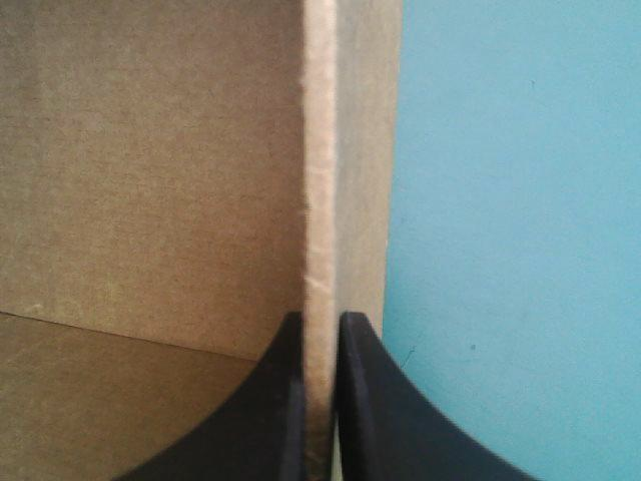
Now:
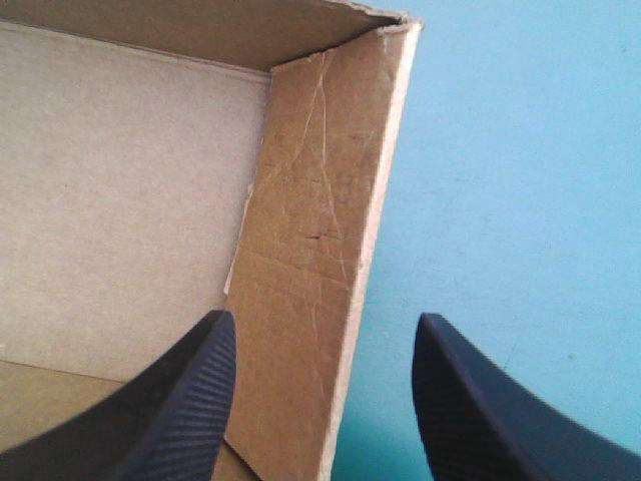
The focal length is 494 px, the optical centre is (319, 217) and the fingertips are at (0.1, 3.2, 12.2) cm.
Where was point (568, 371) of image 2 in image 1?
[470, 360]
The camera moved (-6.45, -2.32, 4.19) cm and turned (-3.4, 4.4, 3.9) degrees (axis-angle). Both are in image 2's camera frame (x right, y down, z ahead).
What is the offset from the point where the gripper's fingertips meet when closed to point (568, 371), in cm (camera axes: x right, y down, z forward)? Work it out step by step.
In image 1: (470, 360)
Lens distortion: small
With the camera's turn undone = (470, 360) rotated by (3.4, -4.4, -3.9) degrees = (436, 317)
Shift in x = 436 − 568 = -132 px
Pixels from centre = 436 − 319 = 117 px
Depth = (focal length × move right − pixels from centre × move ahead) ÷ shift = (494 × (-6.45) − 117 × 4.19) ÷ (-132) = (-3186.3 − 490.23) ÷ (-132) = -3676.53 ÷ (-132) = 27.9 cm
Right of the camera ≈ 13.9 cm
Down from the camera ≈ 8.6 cm
From the fingertips = (right, down, depth) − fingertips = (13.9, 8.6, 27.9) − (0.1, 3.2, 12.2) = (13.8, 5.4, 15.7) cm
Between the fingers? no
